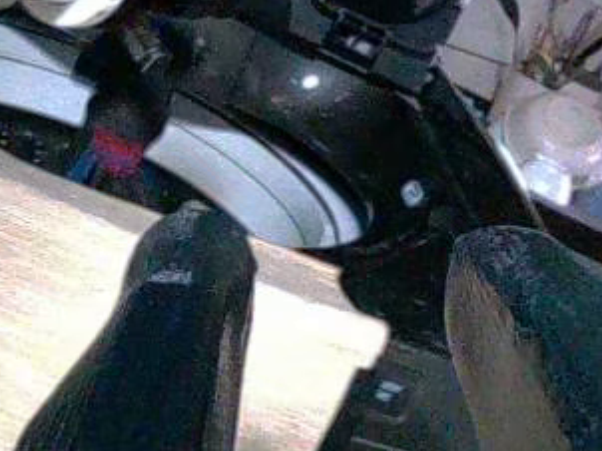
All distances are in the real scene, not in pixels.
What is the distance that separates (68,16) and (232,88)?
14.10 inches

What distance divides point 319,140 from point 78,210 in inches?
15.66

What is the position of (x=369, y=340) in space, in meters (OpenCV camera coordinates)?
(0.030, 0.050, 0.359)

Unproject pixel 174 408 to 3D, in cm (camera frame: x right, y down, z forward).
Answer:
(-1.0, 1.5, 6.6)

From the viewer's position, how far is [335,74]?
26.45 inches

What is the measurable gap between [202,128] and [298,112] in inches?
3.35

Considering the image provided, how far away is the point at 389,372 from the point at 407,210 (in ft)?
0.858

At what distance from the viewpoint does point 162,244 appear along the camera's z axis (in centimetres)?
8.9

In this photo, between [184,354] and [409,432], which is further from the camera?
[409,432]

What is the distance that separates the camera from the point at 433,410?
385 mm

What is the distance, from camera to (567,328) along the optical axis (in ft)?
0.241

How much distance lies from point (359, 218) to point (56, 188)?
411mm

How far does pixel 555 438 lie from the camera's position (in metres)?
0.068

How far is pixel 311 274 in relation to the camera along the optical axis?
39.0 cm

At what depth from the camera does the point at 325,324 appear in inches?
13.76

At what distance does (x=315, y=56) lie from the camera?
664 millimetres

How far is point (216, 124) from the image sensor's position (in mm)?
697

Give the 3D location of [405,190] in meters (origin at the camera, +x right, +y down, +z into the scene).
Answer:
(0.081, -0.028, 0.630)

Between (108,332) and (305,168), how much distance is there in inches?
24.81
